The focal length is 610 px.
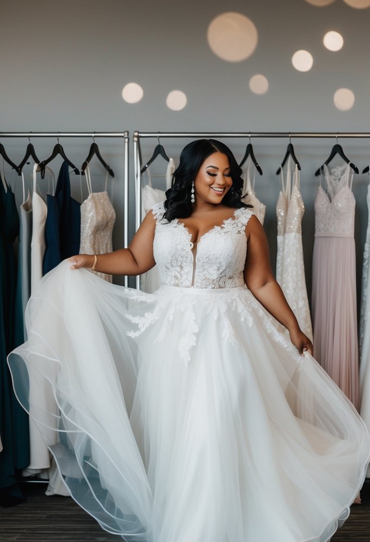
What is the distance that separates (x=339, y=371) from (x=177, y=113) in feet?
6.26

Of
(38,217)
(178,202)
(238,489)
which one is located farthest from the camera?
(38,217)

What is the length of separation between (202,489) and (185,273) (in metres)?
0.92

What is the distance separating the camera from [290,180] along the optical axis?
12.7 ft

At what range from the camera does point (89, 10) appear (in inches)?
154

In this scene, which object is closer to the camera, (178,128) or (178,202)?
(178,202)

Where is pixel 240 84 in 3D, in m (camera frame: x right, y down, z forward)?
(0.36, -1.20, 3.94)

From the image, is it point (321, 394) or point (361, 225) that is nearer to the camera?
point (321, 394)

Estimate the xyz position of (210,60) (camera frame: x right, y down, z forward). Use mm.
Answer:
(165, -1353, 3936)

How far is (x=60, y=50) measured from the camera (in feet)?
12.8

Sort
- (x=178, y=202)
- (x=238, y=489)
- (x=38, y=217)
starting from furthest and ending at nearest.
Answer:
(x=38, y=217) > (x=178, y=202) > (x=238, y=489)

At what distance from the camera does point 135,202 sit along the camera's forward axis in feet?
12.3

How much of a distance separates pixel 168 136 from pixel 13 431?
1871mm

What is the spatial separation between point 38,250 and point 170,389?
1.31m

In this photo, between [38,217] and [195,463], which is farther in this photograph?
[38,217]

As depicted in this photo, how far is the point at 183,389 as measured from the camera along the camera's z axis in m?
2.44

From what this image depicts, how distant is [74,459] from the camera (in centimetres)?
249

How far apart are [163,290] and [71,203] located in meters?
1.07

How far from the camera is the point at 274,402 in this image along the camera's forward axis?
2.51 meters

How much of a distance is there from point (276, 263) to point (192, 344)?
1.45 meters

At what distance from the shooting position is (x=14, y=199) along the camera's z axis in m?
3.51

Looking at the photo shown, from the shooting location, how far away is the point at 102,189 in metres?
3.94

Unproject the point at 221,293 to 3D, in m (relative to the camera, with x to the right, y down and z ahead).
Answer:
(0.16, 0.10, 2.64)
